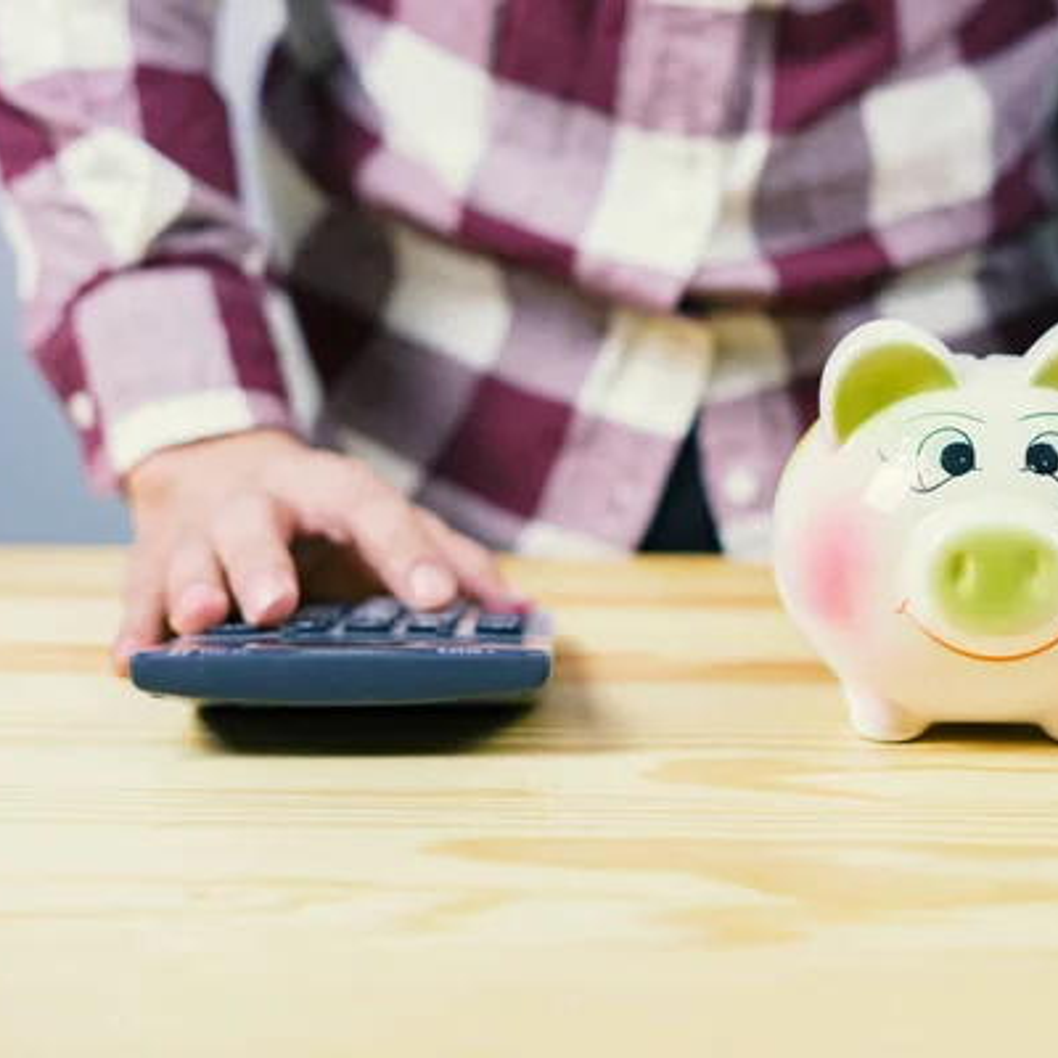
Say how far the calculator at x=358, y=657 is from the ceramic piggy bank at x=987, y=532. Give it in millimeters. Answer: 182 millimeters
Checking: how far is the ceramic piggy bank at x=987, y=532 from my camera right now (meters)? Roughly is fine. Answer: 0.66 meters
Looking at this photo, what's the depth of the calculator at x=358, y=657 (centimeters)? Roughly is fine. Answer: 69 centimeters
